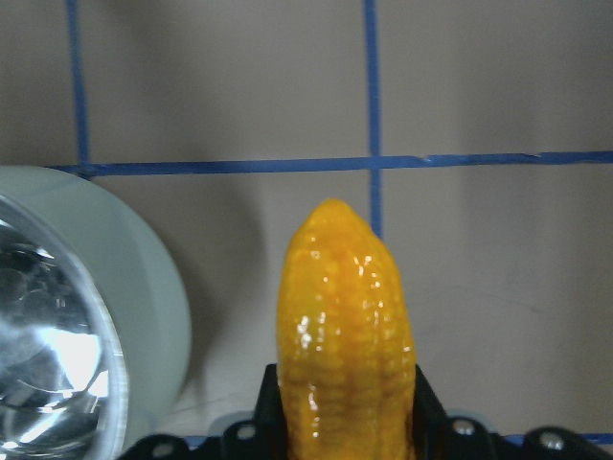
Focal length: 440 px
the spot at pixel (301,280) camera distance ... 127 millimeters
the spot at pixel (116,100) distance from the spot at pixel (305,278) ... 313 millimeters
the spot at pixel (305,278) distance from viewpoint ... 127 millimeters
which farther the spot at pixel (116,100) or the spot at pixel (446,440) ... The spot at pixel (116,100)
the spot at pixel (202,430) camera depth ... 385 millimeters
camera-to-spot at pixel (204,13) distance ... 357 millimeters
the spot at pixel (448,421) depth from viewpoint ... 115 millimeters
